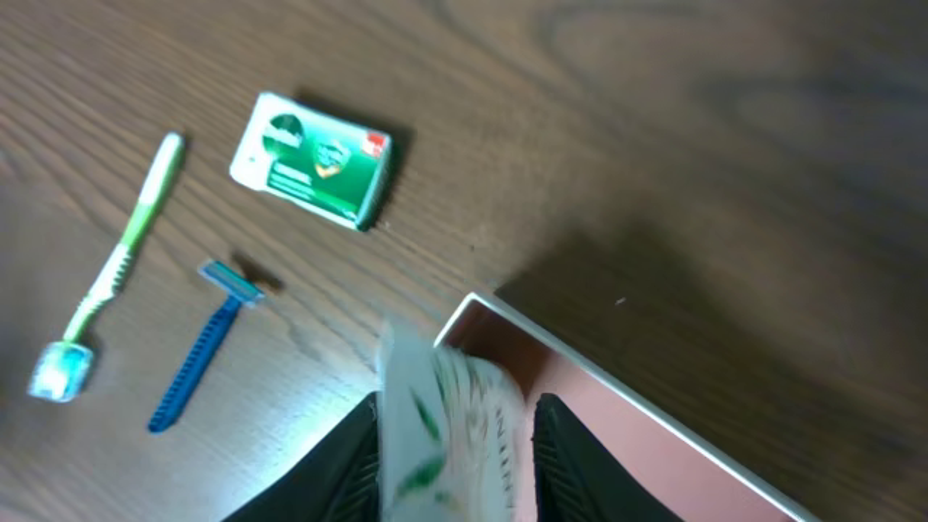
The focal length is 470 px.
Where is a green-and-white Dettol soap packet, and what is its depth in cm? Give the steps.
Pixel: (311, 158)
Opposite edges: (244, 134), (384, 186)
Span in pixels = √((384 - 244)² + (186 - 134)²) = 149 px
Actual span ≈ 9.0 cm
Distance = focal length × actual span / span in pixels = 470 × 9.0 / 149 = 28.4 cm
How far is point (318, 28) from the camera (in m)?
0.305
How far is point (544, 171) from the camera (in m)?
0.274
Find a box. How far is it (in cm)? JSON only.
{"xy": [690, 476], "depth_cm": 24.8}
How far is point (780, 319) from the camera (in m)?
0.248
